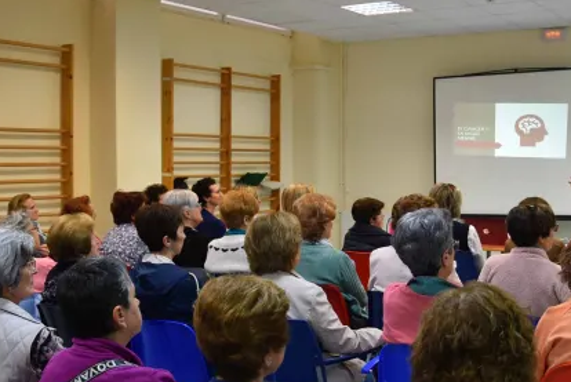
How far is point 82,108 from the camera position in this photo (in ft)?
26.7

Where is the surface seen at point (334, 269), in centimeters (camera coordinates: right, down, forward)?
(23, 36, 358)

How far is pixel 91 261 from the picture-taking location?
7.15ft

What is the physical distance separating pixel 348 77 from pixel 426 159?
1.69 m

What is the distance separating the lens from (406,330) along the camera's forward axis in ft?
9.25

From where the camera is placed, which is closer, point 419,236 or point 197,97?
point 419,236

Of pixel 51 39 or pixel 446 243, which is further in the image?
pixel 51 39

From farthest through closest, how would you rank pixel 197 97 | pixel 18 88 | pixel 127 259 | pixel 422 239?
1. pixel 197 97
2. pixel 18 88
3. pixel 127 259
4. pixel 422 239

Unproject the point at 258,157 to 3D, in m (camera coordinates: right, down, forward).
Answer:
(-0.34, -0.44, 10.29)

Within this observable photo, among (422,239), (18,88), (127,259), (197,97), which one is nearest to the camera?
(422,239)

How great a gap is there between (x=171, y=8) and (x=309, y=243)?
19.2ft

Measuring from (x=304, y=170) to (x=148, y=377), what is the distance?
9078 mm

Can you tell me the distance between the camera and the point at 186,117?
364 inches

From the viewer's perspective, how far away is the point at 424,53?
10611mm

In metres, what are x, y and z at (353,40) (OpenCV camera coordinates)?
(0.97, -2.13, 10.95)

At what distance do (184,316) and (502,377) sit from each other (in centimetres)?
231

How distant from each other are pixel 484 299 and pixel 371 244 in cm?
336

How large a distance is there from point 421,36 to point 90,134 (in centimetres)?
474

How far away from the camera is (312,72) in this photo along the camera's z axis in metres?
10.7

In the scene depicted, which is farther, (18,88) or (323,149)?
(323,149)

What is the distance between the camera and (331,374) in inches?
121

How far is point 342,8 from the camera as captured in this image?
8.70 m

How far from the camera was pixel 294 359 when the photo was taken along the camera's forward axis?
2972 mm
